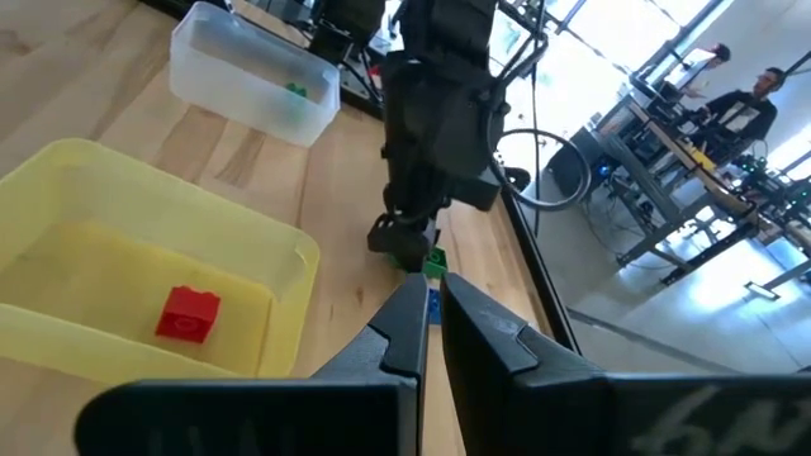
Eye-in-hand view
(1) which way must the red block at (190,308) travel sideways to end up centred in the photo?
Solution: right
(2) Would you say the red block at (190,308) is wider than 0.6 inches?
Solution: Yep
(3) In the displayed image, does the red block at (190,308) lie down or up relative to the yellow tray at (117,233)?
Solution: down
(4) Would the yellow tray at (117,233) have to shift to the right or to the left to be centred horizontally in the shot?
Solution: right
